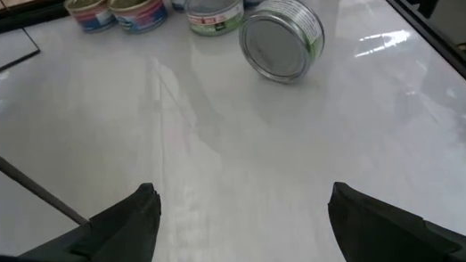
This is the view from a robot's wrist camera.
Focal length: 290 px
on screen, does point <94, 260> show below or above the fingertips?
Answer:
In the camera image, point <94, 260> is below the fingertips.
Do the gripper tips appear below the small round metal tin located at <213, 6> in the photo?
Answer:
Yes.
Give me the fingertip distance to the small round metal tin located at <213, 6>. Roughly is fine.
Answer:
Around 37 centimetres, I'd say.
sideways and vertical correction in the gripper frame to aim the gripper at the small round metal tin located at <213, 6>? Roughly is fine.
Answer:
Go 2 centimetres left and 11 centimetres up.
